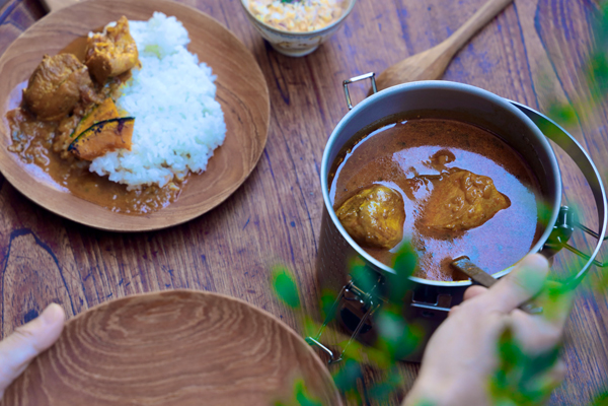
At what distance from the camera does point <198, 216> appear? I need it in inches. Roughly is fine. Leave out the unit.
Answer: 20
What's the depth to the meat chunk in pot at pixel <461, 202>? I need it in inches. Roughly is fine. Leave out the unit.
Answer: 16
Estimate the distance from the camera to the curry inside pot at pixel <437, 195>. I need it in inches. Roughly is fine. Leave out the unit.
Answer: 17
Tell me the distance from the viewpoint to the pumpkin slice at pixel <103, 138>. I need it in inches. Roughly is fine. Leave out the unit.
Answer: 21
